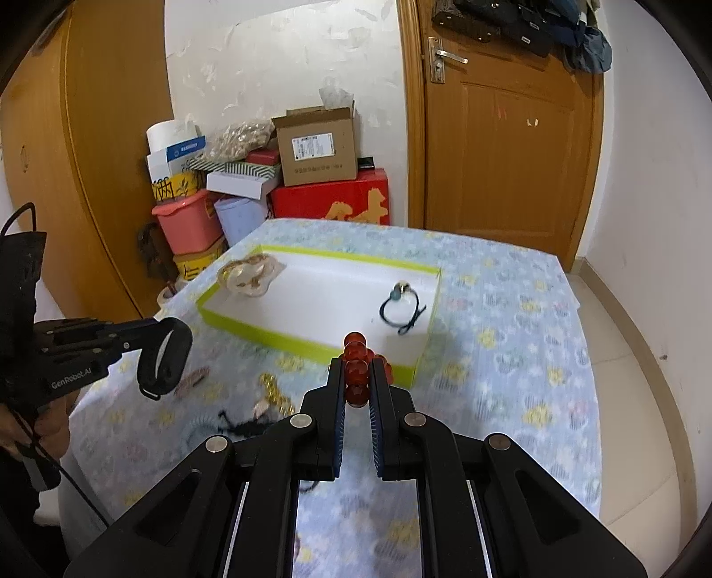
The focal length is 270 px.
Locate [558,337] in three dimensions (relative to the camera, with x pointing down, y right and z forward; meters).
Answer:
(0.046, 0.239, 0.255)

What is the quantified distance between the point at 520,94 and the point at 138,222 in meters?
1.443

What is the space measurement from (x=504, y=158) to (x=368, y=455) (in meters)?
1.075

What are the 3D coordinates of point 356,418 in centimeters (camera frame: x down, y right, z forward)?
(10.2, 0.2, 21.8)

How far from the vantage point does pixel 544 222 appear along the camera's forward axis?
98.3 centimetres

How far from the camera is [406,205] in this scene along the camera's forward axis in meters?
1.039

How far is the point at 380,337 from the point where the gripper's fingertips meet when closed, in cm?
15.9

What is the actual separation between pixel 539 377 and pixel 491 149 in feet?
3.047

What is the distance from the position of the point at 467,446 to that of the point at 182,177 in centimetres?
100.7

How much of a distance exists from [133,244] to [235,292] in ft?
2.269

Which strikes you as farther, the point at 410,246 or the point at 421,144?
the point at 421,144

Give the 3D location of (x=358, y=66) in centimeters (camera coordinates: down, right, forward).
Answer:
(-80.9, 1.3, 69.9)

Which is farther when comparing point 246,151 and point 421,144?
point 421,144

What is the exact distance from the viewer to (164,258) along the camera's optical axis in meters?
0.837

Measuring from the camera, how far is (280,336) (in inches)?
10.37

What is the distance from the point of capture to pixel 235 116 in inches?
31.96

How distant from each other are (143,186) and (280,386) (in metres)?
0.952

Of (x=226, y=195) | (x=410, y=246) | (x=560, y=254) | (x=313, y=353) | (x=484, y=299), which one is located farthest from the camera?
(x=560, y=254)

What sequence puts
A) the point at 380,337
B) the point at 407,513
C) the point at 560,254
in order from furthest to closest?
1. the point at 560,254
2. the point at 380,337
3. the point at 407,513

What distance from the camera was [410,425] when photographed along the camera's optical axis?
0.068 m

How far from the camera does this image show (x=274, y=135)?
2.458 feet

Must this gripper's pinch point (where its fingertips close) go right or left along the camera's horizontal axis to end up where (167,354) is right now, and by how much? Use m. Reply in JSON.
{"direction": "left", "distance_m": 0.132}

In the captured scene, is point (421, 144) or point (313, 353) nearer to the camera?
point (313, 353)

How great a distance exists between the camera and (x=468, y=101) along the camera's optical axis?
71.0 centimetres

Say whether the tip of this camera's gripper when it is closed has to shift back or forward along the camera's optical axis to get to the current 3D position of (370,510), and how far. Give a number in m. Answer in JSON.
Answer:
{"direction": "forward", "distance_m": 0.026}

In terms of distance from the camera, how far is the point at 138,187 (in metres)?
0.680

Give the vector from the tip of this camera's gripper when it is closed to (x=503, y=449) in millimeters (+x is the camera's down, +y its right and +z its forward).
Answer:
(2, 37, -75)
